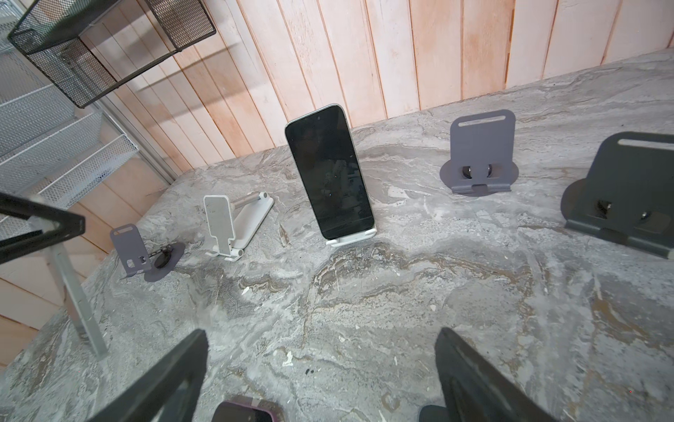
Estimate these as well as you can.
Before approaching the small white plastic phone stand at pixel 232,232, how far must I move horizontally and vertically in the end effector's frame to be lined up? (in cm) 13.4 centimeters left; 11.4 centimeters down
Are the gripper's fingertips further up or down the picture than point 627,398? up
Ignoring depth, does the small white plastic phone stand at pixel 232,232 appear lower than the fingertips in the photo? no
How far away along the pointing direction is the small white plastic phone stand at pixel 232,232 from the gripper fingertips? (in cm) ~25.5 centimeters
